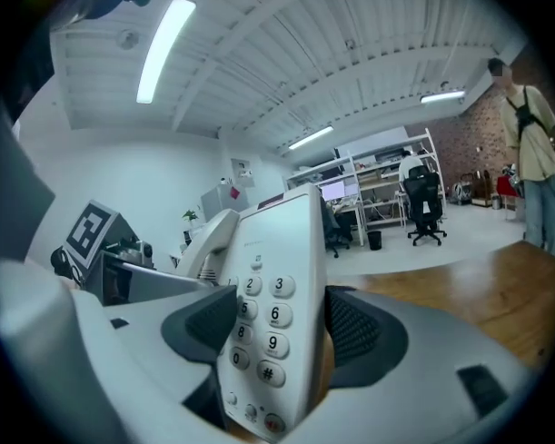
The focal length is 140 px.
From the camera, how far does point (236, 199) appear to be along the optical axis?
1.917 m

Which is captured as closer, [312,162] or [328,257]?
[328,257]

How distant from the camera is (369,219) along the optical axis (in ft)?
9.838

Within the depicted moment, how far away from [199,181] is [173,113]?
4.013 ft

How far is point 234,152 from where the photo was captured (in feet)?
7.971

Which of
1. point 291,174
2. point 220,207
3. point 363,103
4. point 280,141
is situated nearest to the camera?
point 220,207

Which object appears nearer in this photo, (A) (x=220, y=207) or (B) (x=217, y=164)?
(A) (x=220, y=207)

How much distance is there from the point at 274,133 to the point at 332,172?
3.082 metres

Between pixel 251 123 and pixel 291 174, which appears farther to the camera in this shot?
pixel 291 174

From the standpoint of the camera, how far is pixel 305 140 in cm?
284.3

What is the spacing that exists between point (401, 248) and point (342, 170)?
462.3 cm

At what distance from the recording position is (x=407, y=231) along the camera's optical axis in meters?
1.947

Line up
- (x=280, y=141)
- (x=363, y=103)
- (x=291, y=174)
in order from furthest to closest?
(x=291, y=174)
(x=280, y=141)
(x=363, y=103)

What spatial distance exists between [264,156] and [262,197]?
1.359 m

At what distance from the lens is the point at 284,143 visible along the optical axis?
12.098 ft

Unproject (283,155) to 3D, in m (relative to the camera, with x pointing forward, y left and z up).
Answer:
(4.192, -0.203, 2.177)

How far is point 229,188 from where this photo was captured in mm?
1849

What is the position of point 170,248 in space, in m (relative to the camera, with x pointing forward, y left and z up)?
(1.585, 1.466, -0.368)

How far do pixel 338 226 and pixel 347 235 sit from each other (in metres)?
0.232

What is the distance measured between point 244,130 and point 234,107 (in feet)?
2.456

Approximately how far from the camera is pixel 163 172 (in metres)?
1.605

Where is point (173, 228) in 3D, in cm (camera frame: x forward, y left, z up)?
(165.5, 146.6, -9.7)

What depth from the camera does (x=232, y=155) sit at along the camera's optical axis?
7.790ft
